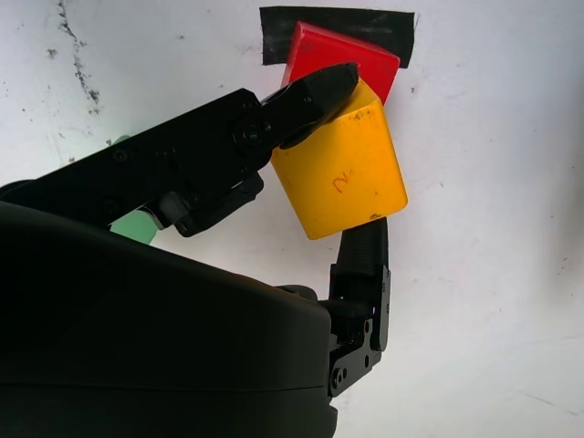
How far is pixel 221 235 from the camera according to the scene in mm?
270

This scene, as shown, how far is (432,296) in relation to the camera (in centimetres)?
31.6

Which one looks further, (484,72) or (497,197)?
(497,197)

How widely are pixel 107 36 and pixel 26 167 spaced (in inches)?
4.23

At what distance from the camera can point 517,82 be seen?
0.220m

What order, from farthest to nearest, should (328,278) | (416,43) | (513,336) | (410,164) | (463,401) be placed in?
(463,401) → (513,336) → (328,278) → (410,164) → (416,43)

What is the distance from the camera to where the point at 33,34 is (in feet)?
0.638

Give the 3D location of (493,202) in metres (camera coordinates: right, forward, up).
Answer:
(0.144, 0.266, 0.013)

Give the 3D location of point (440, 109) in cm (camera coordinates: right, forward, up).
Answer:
(8.9, 22.7, 7.0)

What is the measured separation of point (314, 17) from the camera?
0.196 metres

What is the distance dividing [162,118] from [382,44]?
0.456 ft

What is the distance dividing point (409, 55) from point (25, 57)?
219mm

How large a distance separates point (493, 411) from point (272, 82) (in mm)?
453

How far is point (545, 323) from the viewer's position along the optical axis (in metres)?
0.345

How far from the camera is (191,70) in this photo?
0.682 ft

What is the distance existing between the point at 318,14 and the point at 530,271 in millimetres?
270

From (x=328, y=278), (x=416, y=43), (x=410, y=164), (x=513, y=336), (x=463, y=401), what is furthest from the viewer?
(x=463, y=401)

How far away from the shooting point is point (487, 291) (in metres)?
0.317

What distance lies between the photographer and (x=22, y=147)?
0.228m

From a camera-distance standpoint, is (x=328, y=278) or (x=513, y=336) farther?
(x=513, y=336)

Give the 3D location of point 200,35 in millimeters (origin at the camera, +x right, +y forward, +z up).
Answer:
(-55, 198, 103)

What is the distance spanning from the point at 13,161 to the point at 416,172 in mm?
269

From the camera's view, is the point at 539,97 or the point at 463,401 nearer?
the point at 539,97
